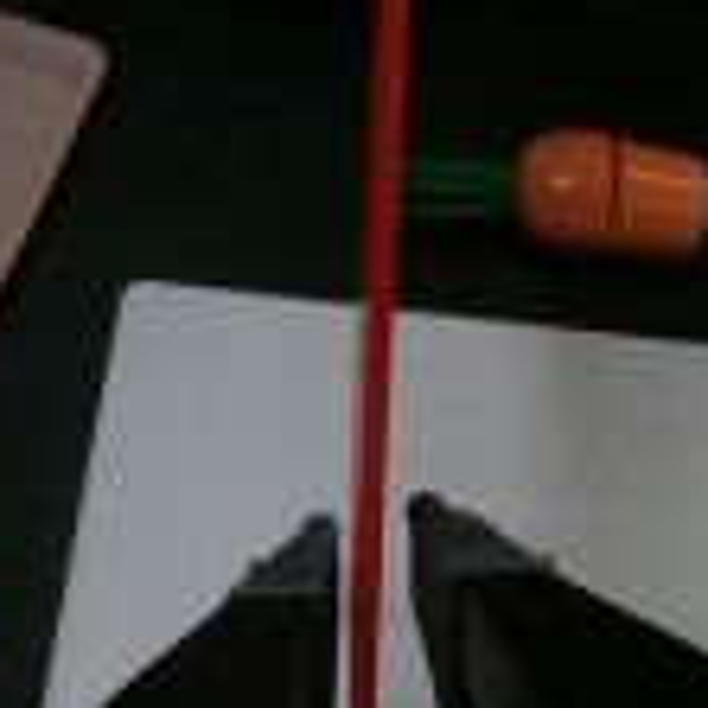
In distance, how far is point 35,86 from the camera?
495 millimetres

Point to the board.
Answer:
(634, 590)

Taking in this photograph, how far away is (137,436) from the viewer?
0.37 m

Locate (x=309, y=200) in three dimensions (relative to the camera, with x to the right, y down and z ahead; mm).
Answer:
(-22, -55, 476)

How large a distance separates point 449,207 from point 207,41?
16.2 cm

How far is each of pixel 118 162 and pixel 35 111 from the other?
54 millimetres

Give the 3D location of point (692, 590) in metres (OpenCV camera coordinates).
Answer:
(0.128, 0.067, 0.372)

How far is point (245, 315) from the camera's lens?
0.41m

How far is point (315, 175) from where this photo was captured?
489 millimetres

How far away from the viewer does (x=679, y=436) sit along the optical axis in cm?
41.6

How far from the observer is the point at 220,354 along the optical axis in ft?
1.31

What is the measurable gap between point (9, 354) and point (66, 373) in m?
0.02

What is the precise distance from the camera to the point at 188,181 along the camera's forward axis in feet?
1.56

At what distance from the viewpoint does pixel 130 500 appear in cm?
35.7

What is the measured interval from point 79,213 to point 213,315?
82 mm

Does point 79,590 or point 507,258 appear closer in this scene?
point 79,590
